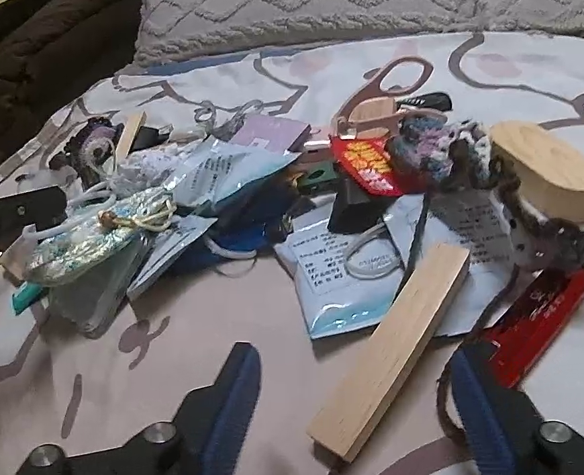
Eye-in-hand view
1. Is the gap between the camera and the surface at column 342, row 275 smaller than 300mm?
Yes
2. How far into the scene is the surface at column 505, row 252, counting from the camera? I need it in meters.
About 0.173m
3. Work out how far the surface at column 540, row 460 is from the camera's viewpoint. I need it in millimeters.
About 62mm
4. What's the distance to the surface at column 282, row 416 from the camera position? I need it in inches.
About 6.0in
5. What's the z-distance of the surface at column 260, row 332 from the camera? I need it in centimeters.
About 19.1cm
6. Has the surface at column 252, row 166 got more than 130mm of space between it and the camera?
Yes
